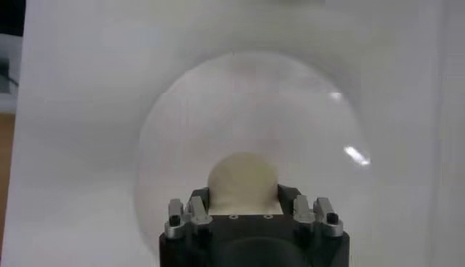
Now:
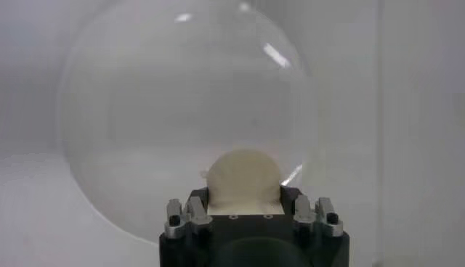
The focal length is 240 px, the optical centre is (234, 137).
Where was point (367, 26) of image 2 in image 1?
[427, 93]
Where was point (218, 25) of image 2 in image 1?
[285, 87]
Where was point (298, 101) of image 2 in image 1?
[353, 165]
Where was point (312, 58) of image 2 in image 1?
[370, 122]
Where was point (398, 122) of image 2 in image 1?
[454, 192]
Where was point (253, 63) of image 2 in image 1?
[314, 125]
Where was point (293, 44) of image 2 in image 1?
[352, 107]
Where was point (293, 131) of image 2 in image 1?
[345, 194]
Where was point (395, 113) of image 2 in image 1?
[451, 182]
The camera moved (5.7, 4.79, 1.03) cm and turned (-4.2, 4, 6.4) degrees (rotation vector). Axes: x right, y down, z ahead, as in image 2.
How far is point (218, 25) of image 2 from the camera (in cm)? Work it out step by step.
Match in image 1: (285, 87)
Lens distortion: small
With the camera's turn undone = (285, 87) rotated by (4.2, -4, -6.4) degrees = (262, 65)
Parallax in x = 262 - 218 = 44 px
Pixels from centre = 262 - 234 = 28 px
Depth = (focal length × move right - pixels from centre × move ahead) / parallax = (240 × 5.7 - 28 × 1.03) / 44 = (1368 - 28.84) / 44 = 1339.16 / 44 = 30.4 cm
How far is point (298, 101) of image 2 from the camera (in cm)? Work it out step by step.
Match in image 1: (353, 165)
Lens distortion: small
With the camera's turn undone = (353, 165) rotated by (4.2, -4, -6.4) degrees = (334, 135)
Parallax in x = 334 - 298 = 36 px
Pixels from centre = 334 - 234 = 100 px
Depth = (focal length × move right - pixels from centre × move ahead) / parallax = (240 × 5.7 - 100 × 1.03) / 36 = (1368 - 103) / 36 = 1265 / 36 = 35.1 cm
